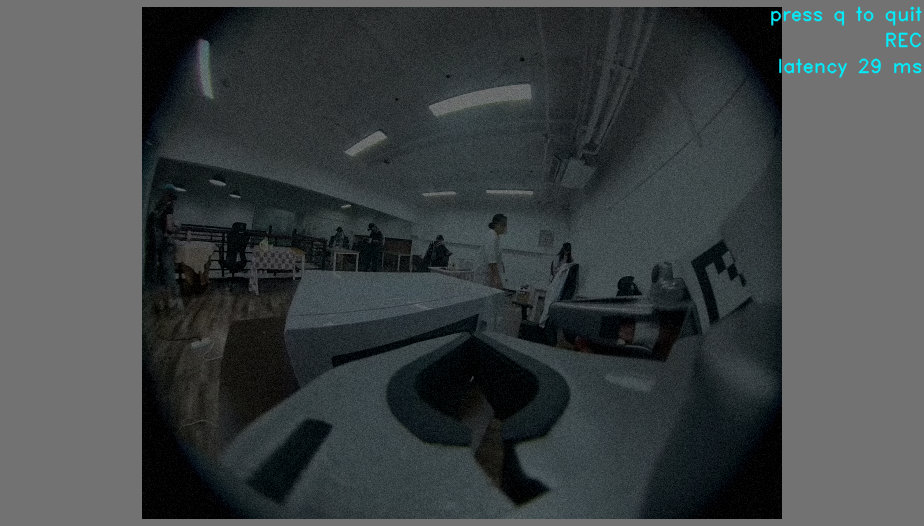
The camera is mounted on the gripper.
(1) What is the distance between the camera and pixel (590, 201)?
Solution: Its depth is about 2.67 m.
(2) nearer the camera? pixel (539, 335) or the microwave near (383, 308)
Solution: the microwave near (383, 308)
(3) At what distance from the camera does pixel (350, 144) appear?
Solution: Somewhere near 2.74 m.
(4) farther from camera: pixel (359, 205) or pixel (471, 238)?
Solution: Pixel (471, 238) is farther.
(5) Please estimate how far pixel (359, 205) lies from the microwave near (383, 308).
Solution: About 5.32 m.
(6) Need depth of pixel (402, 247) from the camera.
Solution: I'd estimate 5.70 m.
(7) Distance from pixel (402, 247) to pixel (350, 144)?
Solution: Looks like 3.88 m.
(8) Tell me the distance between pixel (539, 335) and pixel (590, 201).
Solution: It comes to 3.25 m.
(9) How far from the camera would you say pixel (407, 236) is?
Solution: 5.78 m.
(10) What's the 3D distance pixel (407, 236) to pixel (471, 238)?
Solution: Looks like 2.56 m.
